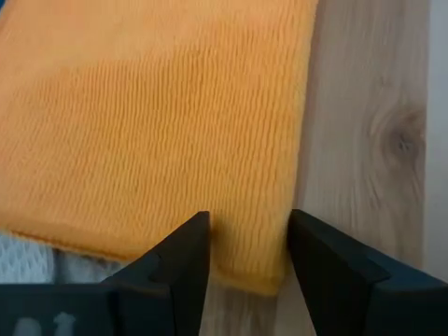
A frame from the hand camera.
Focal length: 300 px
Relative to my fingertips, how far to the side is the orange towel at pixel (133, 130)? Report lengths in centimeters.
left: 4.8

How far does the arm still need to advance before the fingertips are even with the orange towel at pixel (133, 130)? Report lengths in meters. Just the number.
0.032

